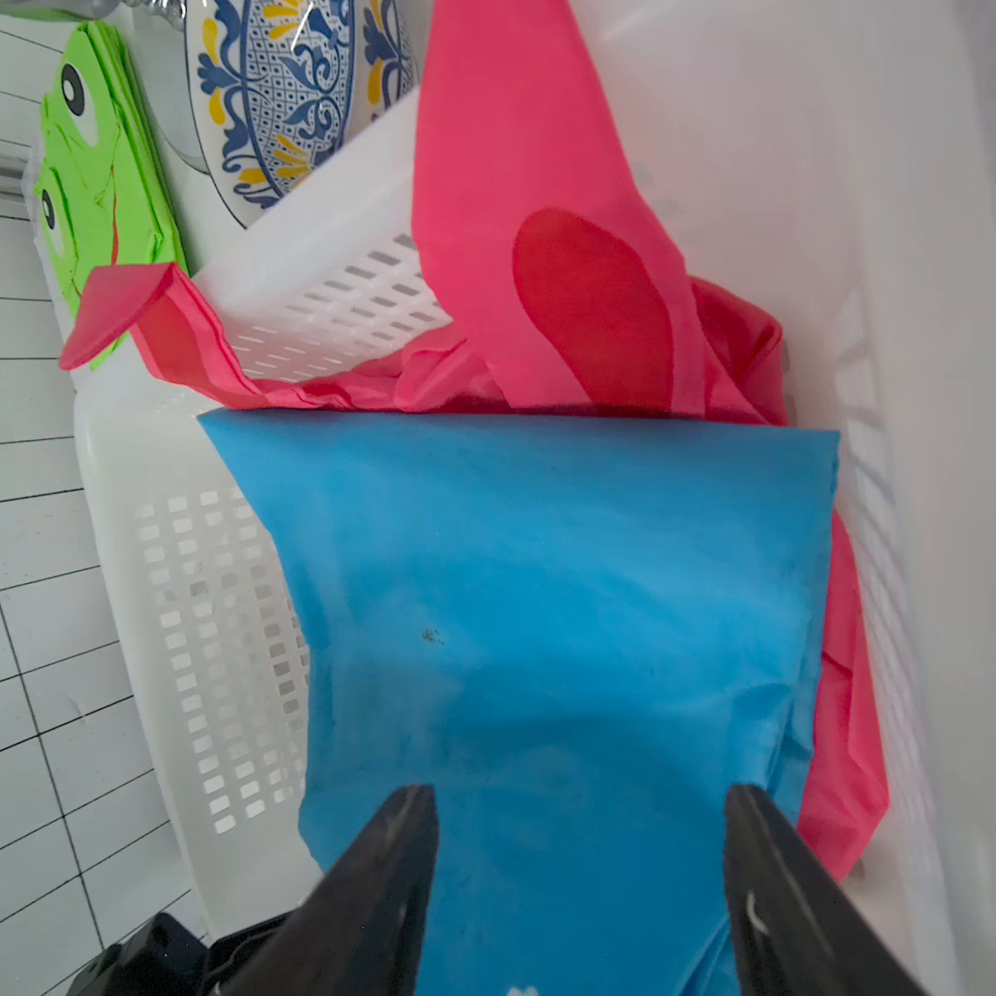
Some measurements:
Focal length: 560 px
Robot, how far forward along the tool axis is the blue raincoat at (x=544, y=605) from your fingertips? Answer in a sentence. Moving straight along its axis, the tool tip reaches the level of the blue raincoat at (x=544, y=605) after 0.066 m.
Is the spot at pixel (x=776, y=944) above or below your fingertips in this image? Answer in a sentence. In the image, the spot at pixel (x=776, y=944) is below the fingertips.
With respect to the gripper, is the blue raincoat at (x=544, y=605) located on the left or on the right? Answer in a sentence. Relative to the gripper, the blue raincoat at (x=544, y=605) is on the left.
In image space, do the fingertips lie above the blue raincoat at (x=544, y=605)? No.
